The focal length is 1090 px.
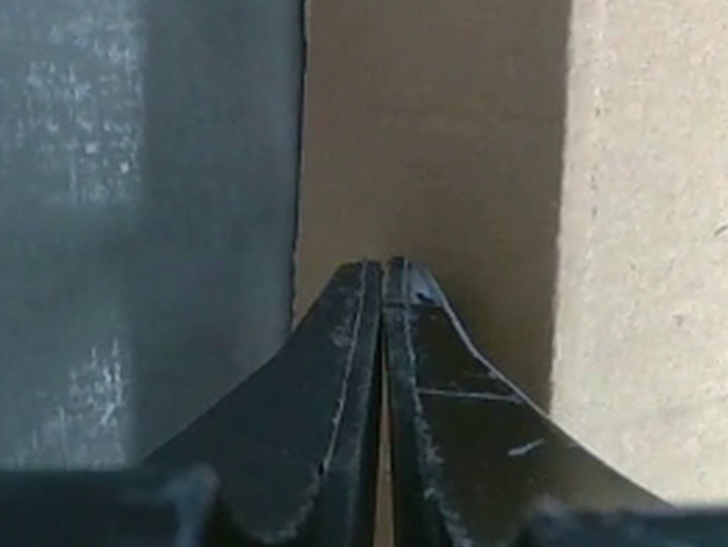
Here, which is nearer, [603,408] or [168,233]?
[603,408]

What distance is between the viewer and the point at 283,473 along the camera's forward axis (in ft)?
0.269

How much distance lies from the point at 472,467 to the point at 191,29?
103 millimetres

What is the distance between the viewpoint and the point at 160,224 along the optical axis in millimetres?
167

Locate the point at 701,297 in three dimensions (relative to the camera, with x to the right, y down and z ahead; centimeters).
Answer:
(4.7, 0.3, 15.4)

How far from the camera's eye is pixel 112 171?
16.1cm

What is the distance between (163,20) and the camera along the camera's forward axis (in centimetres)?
16.1

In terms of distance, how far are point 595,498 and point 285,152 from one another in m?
0.148

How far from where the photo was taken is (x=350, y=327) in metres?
0.119

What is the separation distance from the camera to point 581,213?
0.137 metres

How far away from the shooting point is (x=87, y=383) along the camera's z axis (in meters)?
0.165

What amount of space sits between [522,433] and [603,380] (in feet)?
0.187

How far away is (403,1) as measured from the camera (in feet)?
0.503

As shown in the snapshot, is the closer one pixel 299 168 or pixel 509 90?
pixel 509 90

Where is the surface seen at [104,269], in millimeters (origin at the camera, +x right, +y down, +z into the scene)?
(-38, -1, 163)

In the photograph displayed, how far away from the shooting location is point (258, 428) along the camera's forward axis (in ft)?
0.299

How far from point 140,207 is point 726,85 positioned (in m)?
0.087

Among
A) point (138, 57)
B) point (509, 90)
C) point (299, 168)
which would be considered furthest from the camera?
point (299, 168)

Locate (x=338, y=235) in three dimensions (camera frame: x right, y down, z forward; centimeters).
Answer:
(-0.4, -0.6, 16.9)

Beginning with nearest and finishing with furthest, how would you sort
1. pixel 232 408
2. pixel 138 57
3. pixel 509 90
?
pixel 232 408 → pixel 509 90 → pixel 138 57

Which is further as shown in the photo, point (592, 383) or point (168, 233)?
point (168, 233)

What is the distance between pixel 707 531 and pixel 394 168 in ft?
0.413
